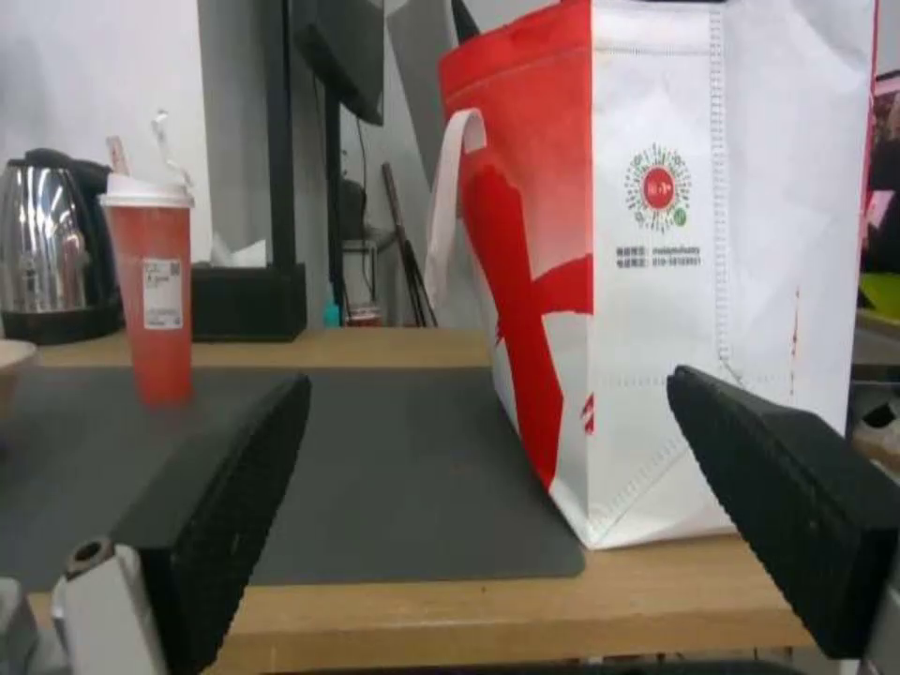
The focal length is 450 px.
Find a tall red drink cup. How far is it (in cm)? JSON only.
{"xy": [150, 291], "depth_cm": 50.1}
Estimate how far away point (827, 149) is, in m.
0.296
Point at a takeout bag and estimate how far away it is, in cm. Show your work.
Pixel: (694, 282)
Opposite edges: (426, 265), (857, 278)
Span in the image = √((857 - 426)² + (278 - 265)²) = 431 px
Real span ≈ 30.3 cm
Depth = focal length · real span / span in the image = 450 · 30.3 / 431 = 31.6 cm
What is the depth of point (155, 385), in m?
0.524
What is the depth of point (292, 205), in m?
0.978
